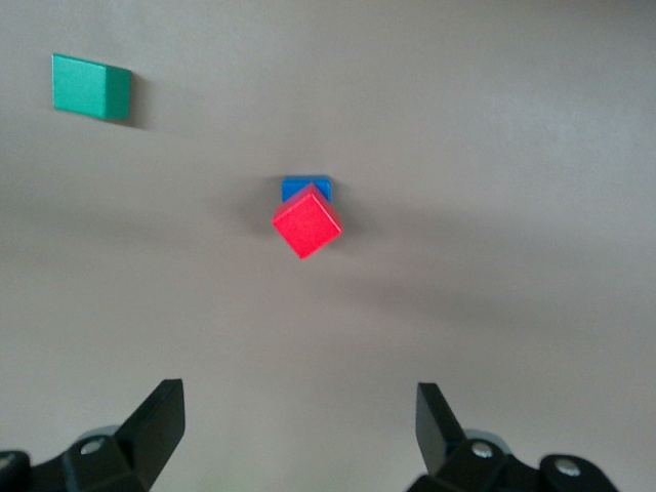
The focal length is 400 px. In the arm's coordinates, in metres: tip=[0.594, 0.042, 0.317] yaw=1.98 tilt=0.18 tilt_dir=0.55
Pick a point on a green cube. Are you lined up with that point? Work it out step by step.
Green cube: pixel (87, 87)
Spot straight below the gripper: (310, 243)
Offset right in the image ≈ -0.203 m
Offset up in the image ≈ 0.142 m
Image right, in the arm's axes = (cos(yaw), sin(yaw)) = (cos(1.98), sin(1.98)) = (-0.398, 0.917)
Image up, in the arm's axes = (-sin(yaw), cos(yaw)) = (-0.917, -0.398)
Move = offset right × image right + offset up × image up = -0.203 × (-0.398, 0.917) + 0.142 × (-0.917, -0.398) = (-0.049, -0.243) m
Goal = tip + move = (0.594, 0.042) + (-0.049, -0.243) = (0.545, -0.201) m
Length of the move = √((-0.049)² + (-0.243)²) = 0.248 m
Lined up (within 0.02 m)? 0.248 ≥ 0.02, so no
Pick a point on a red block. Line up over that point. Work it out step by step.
Red block: pixel (305, 219)
Spot straight below the gripper: (310, 243)
Offset right in the image ≈ -0.003 m
Offset up in the image ≈ 0.022 m
Image right, in the arm's axes = (cos(yaw), sin(yaw)) = (cos(1.98), sin(1.98)) = (-0.398, 0.917)
Image up, in the arm's axes = (-sin(yaw), cos(yaw)) = (-0.917, -0.398)
Move = offset right × image right + offset up × image up = -0.003 × (-0.398, 0.917) + 0.022 × (-0.917, -0.398) = (-0.019, -0.012) m
Goal = tip + move = (0.594, 0.042) + (-0.019, -0.012) = (0.575, 0.030) m
Length of the move = √((-0.019)² + (-0.012)²) = 0.022 m
Lined up before moving (within 0.02 m)? 0.022 ≥ 0.02, so no
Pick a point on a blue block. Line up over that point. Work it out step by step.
Blue block: pixel (292, 185)
Spot straight below the gripper: (310, 243)
Offset right in the image ≈ -0.017 m
Offset up in the image ≈ 0.048 m
Image right, in the arm's axes = (cos(yaw), sin(yaw)) = (cos(1.98), sin(1.98)) = (-0.398, 0.917)
Image up, in the arm's axes = (-sin(yaw), cos(yaw)) = (-0.917, -0.398)
Move = offset right × image right + offset up × image up = -0.017 × (-0.398, 0.917) + 0.048 × (-0.917, -0.398) = (-0.037, -0.035) m
Goal = tip + move = (0.594, 0.042) + (-0.037, -0.035) = (0.557, 0.007) m
Length of the move = √((-0.037)² + (-0.035)²) = 0.051 m
Lined up before moving (within 0.02 m)? 0.051 ≥ 0.02, so no
